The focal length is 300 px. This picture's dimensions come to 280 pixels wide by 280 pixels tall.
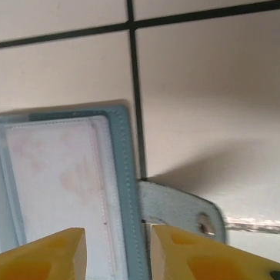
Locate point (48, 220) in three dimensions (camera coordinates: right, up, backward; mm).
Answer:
(-55, -48, -178)

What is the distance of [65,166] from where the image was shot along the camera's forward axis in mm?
169

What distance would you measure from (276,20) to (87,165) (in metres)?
0.112

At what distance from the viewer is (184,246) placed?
77mm

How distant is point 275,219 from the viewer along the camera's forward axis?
148 mm

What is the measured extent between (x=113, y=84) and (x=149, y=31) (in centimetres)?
3.1

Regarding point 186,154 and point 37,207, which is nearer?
point 186,154

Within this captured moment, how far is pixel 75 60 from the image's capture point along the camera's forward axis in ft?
0.504

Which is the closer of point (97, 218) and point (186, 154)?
point (186, 154)

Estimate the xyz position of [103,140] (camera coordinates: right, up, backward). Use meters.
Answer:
(-0.019, -0.001, -0.160)

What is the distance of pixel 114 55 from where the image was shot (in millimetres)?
148

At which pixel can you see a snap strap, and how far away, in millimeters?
(179, 209), 154 millimeters

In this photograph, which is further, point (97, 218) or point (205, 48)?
point (97, 218)

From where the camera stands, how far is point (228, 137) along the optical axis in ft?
0.473

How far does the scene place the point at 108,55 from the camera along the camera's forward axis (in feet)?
0.488

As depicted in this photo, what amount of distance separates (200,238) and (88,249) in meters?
0.112

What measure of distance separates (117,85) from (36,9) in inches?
2.33

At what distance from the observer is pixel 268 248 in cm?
15.3
